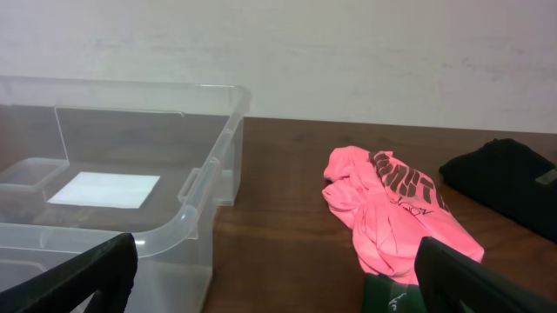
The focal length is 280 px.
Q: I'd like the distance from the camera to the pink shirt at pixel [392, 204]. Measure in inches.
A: Approx. 12.3 inches
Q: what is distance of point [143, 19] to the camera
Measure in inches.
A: Approx. 21.4 inches
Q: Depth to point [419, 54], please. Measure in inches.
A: Approx. 21.0 inches
